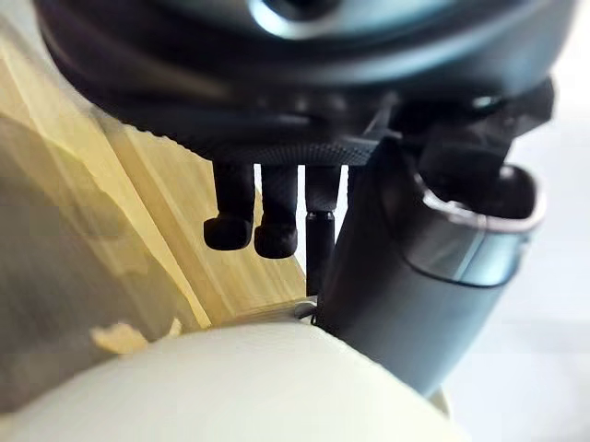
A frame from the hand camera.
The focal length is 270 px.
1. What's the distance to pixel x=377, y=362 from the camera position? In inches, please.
2.4 inches
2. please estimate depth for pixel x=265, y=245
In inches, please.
5.1 inches
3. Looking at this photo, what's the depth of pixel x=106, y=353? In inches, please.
4.6 inches
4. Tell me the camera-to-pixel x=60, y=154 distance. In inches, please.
5.9 inches
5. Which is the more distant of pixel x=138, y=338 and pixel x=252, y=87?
Pixel x=138, y=338
